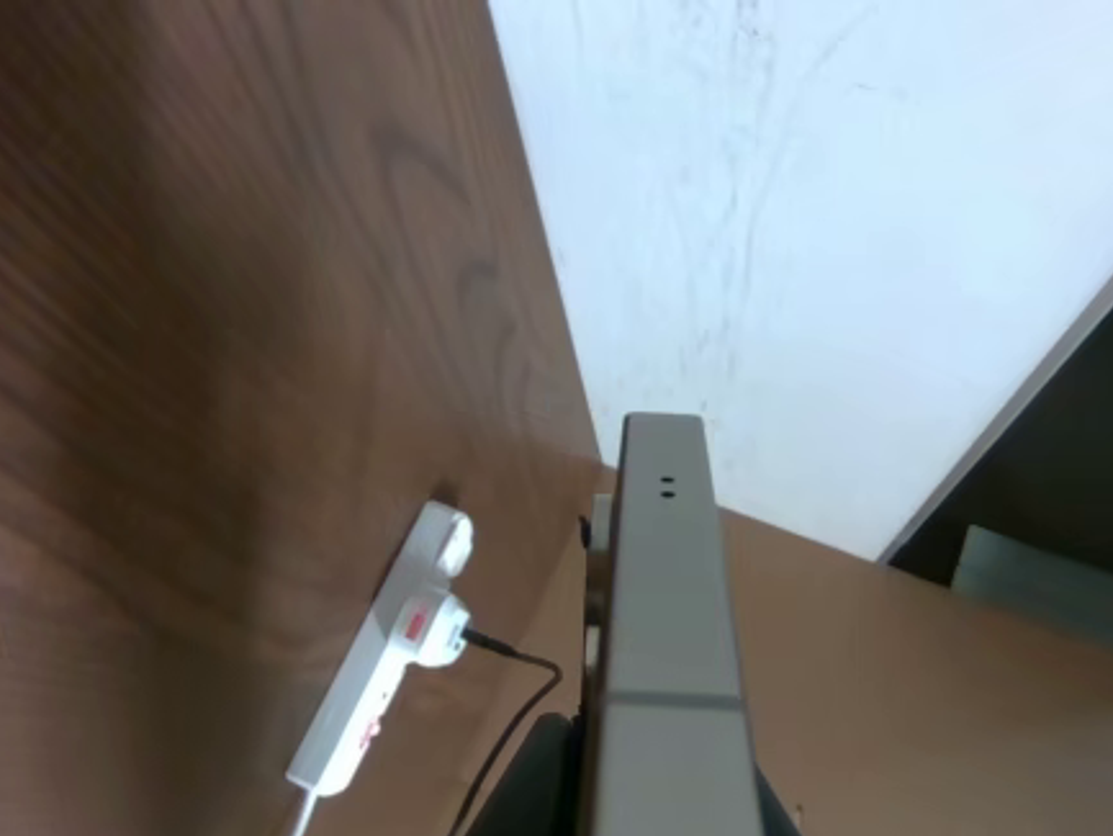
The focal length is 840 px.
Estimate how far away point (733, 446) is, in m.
0.863
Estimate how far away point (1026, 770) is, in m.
0.876
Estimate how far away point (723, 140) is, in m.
0.467
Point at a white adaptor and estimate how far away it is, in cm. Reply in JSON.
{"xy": [412, 628], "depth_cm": 54.7}
